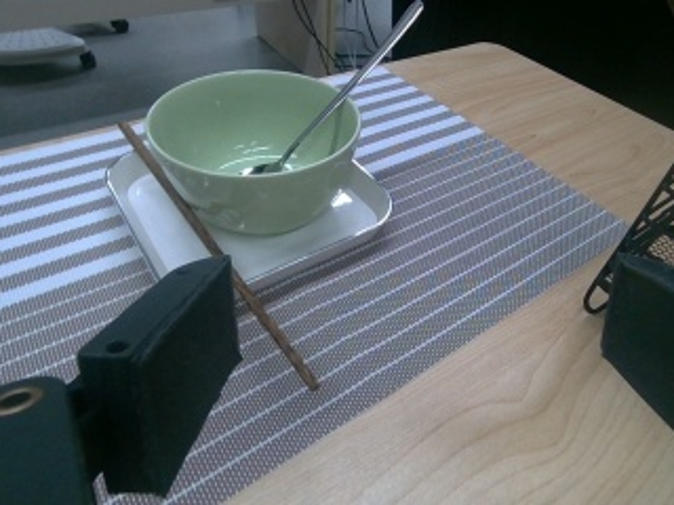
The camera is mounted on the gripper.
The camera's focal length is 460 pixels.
Tell me the depth offset from the surface at (156, 339) to the metal spoon at (346, 89).
23 centimetres
Depth reading at the surface at (571, 476)?
20 centimetres
So which is further, the surface at (194, 392) or the white square plate at (272, 247)?
the white square plate at (272, 247)
